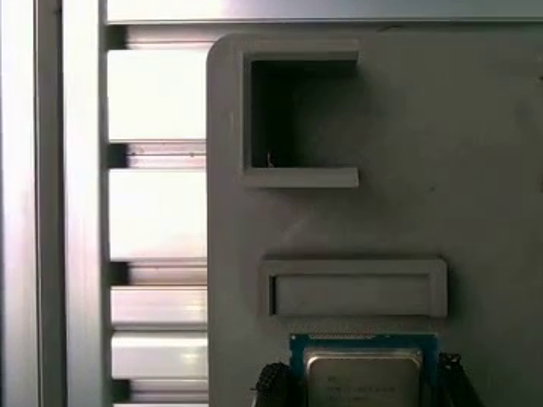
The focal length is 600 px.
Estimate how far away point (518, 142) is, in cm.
19.5
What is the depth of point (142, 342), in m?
0.203
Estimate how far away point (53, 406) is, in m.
0.205
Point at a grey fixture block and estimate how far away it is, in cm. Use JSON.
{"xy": [300, 288], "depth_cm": 18.6}
